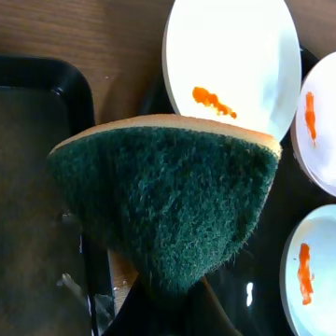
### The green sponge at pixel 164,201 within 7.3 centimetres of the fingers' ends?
yep

